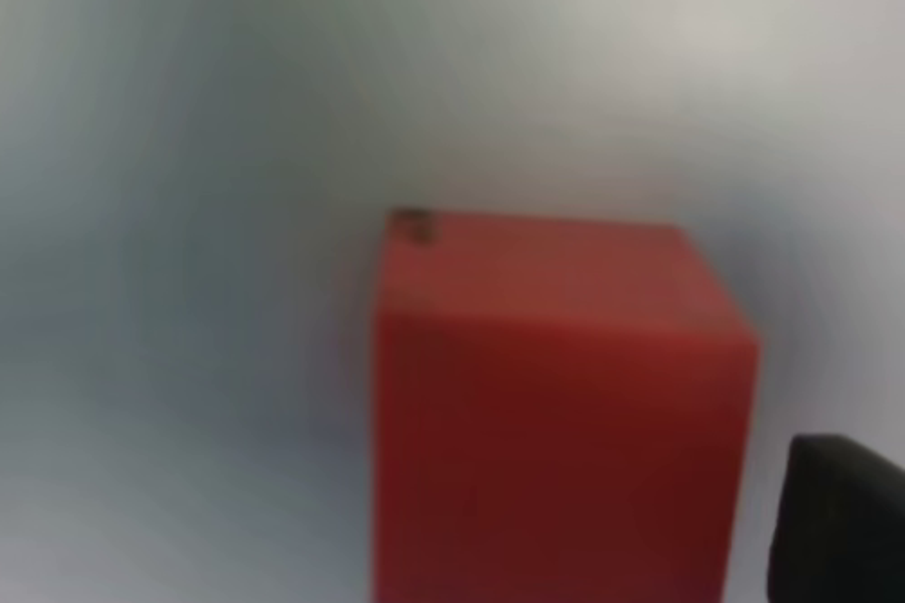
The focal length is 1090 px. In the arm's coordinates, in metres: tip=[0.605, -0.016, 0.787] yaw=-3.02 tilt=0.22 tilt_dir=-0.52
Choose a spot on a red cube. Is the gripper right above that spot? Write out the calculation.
Red cube: at (553, 426)
Spot straight below the gripper: (366, 474)
Gap right in the image: about 0.020 m
Gap up in the image: about 0.008 m
Image right, in the arm's axes = (cos(yaw), sin(yaw)) = (cos(-3.02), sin(-3.02)) = (-0.993, -0.121)
Image up, in the arm's axes = (-sin(yaw), cos(yaw)) = (0.121, -0.993)
Move = gap right * image right + gap up * image up = 0.020 * (-0.993, -0.121) + 0.008 * (0.121, -0.993) = (-0.019, -0.010) m
New position = tip + move = (0.605, -0.016) + (-0.019, -0.010) = (0.586, -0.026) m
Distance to move = sqrt((-0.019)^2 + (-0.010)^2) = 0.021 m
Lined up (within 0.02 m)? 0.021 >= 0.02, so no
